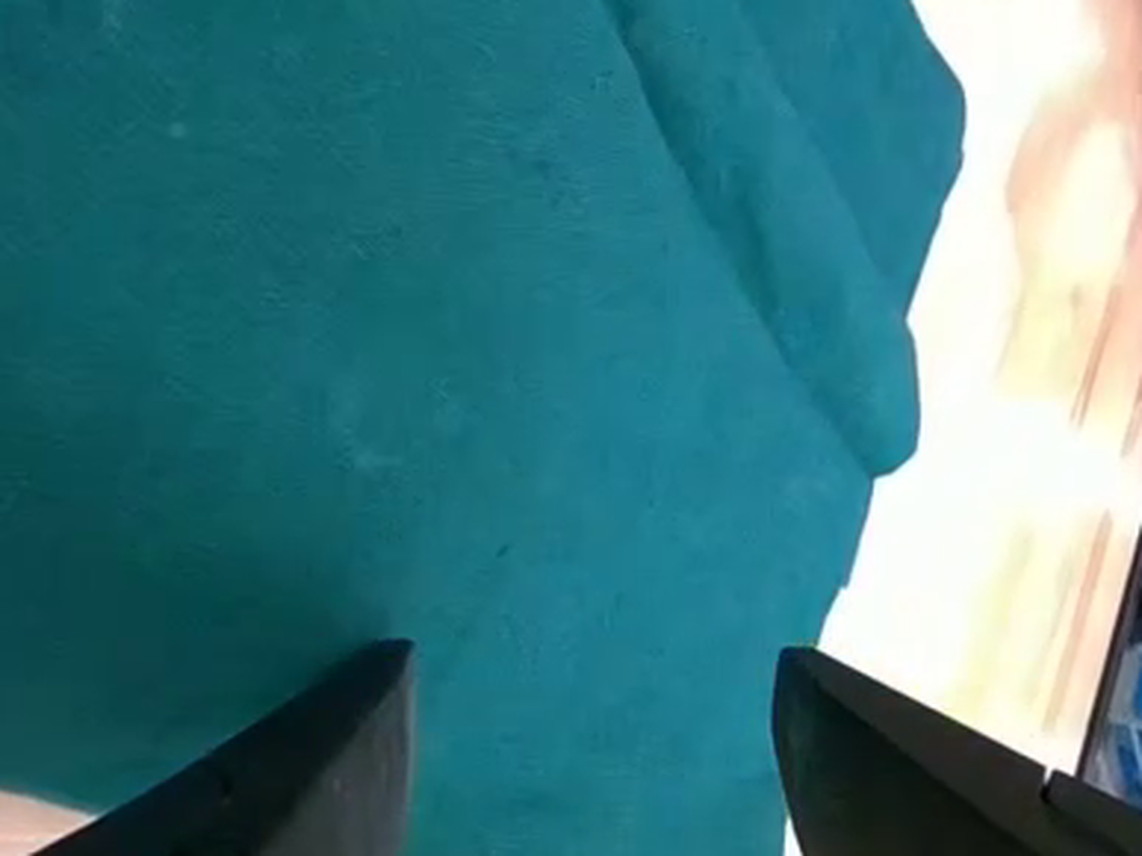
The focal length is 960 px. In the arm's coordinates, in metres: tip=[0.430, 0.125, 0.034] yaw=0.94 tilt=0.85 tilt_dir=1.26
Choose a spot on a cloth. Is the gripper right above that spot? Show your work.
Cloth: at (184, 332)
Spot straight below the gripper: (394, 638)
Offset right in the picture ≈ -0.030 m
Offset up in the picture ≈ 0.040 m
Picture right, in the arm's axes = (cos(yaw), sin(yaw)) = (cos(0.94), sin(0.94)) = (0.590, 0.808)
Picture up, in the arm's axes = (-sin(yaw), cos(yaw)) = (-0.808, 0.590)
Move = offset right * picture right + offset up * picture up = -0.030 * (0.590, 0.808) + 0.040 * (-0.808, 0.590) = (-0.050, -0.001) m
Goal = tip + move = (0.430, 0.125) + (-0.050, -0.001) = (0.380, 0.124) m
Length of the move = sqrt((-0.050)^2 + (-0.001)^2) = 0.050 m
Lined up (within 0.02 m)? 0.050 >= 0.02, so no
